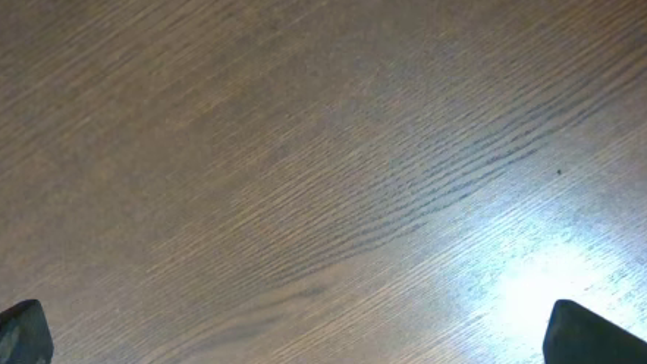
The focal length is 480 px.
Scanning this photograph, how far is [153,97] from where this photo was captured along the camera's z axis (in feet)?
0.892

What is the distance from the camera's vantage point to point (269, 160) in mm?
286

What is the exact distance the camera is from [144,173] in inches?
11.07

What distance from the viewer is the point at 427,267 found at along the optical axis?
31.0 cm

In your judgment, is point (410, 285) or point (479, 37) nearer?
point (479, 37)

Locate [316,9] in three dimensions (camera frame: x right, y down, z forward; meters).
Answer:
(-0.004, -0.100, 0.270)

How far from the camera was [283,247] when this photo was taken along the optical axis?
0.299m

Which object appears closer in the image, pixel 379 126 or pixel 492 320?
pixel 379 126

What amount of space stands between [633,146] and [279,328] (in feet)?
0.825

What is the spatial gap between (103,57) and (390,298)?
0.229m

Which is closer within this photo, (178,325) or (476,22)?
(476,22)

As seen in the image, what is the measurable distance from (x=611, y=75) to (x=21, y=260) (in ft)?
1.243

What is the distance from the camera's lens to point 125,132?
27.5 cm

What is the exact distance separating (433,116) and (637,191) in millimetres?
144

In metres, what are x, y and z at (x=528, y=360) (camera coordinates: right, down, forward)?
(0.137, 0.119, 0.332)

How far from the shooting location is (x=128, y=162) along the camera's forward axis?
279 millimetres

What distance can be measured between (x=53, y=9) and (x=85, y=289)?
16.9cm

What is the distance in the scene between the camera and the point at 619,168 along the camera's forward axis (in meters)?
0.308

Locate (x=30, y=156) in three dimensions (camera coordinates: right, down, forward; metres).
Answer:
(-0.174, -0.015, 0.273)

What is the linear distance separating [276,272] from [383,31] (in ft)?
0.527

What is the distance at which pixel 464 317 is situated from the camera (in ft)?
1.052
